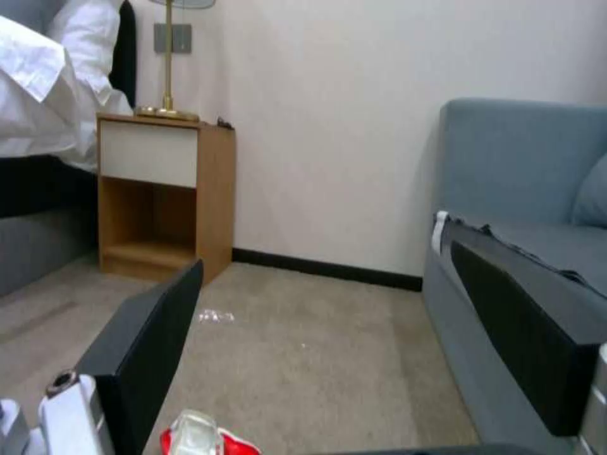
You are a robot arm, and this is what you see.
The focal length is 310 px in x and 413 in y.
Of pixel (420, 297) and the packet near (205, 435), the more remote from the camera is pixel (420, 297).
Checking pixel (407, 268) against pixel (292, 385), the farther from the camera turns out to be pixel (407, 268).
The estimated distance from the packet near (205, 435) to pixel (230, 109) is 42 inches.
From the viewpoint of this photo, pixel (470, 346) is 26 inches away.
